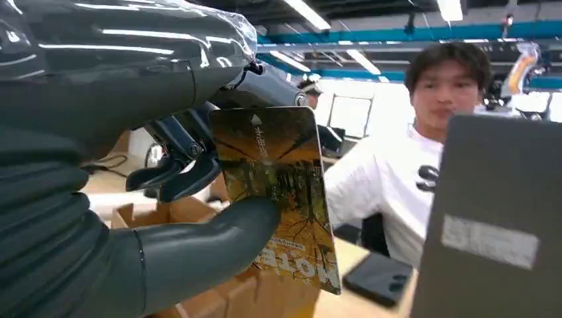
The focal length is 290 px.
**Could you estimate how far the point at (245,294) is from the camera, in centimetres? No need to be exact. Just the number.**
19

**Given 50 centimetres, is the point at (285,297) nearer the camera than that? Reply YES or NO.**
YES

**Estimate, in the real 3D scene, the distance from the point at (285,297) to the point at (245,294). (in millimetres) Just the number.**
48

